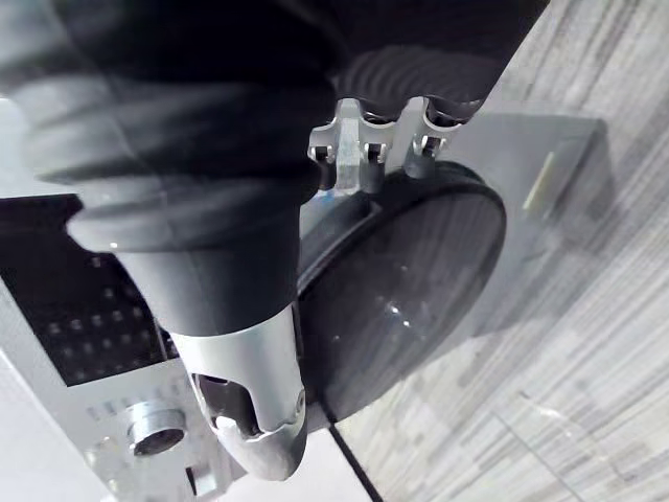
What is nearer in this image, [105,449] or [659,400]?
[105,449]

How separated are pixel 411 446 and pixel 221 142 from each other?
52.61 inches

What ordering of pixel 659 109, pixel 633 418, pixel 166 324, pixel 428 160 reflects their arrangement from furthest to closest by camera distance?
pixel 633 418 → pixel 659 109 → pixel 428 160 → pixel 166 324

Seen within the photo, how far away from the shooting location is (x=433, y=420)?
1.020m

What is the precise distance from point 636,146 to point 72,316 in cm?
74.2

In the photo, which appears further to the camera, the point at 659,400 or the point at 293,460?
the point at 659,400

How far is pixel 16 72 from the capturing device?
0.043m

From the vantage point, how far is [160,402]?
298 millimetres

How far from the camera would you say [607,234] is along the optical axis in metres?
0.548

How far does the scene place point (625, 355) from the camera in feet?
1.857

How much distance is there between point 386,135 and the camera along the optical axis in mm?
150

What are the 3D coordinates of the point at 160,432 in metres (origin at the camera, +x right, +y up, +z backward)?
(-0.172, -0.174, -0.324)

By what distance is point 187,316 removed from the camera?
0.229ft

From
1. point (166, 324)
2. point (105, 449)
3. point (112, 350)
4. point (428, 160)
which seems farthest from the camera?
point (105, 449)

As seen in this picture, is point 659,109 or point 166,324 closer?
point 166,324

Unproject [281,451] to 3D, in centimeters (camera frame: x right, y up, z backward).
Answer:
(-1.5, -6.3, -10.6)

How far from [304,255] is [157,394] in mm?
187

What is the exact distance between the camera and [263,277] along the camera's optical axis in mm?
69

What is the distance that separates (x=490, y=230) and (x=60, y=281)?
489mm

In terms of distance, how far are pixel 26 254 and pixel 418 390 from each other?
3.507 ft

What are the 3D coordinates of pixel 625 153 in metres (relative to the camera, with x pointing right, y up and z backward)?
(0.476, 0.177, -0.500)

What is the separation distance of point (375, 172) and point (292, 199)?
4.69 inches

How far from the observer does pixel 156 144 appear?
49 mm
